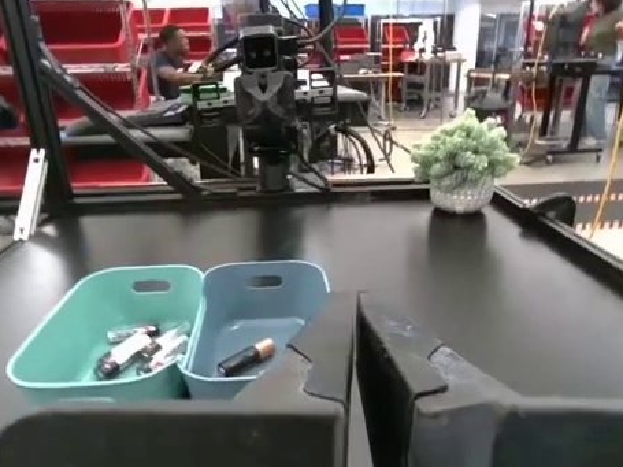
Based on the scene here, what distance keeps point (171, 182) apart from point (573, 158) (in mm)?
4817

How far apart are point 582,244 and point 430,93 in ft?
13.000

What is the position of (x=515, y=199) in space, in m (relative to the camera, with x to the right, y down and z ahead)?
(0.325, -0.054, 0.712)

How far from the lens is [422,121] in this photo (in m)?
4.173

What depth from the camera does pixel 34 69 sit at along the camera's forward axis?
27.12 inches

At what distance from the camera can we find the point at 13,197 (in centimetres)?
79.2

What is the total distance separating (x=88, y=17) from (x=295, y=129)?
814 mm

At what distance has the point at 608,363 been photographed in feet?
1.195

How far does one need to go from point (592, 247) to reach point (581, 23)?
4219mm

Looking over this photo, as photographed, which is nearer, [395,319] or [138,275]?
[395,319]

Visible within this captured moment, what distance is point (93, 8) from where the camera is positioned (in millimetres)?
1138

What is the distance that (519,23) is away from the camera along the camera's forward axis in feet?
13.303

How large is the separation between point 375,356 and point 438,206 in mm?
666

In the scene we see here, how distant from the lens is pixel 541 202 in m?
0.661

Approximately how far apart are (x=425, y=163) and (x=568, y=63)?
4118 mm

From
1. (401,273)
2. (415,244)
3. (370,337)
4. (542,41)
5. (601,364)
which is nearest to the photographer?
(370,337)

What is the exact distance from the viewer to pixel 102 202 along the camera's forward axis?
0.782 m

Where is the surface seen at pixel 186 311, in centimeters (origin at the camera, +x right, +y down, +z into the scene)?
(-12.6, 7.9, 44.7)

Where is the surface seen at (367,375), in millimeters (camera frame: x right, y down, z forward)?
(11, 28, 87)

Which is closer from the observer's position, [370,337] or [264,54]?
[370,337]

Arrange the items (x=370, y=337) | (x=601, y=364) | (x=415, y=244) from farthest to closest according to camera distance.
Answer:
(x=415, y=244) → (x=601, y=364) → (x=370, y=337)

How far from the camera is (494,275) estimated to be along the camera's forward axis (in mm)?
510
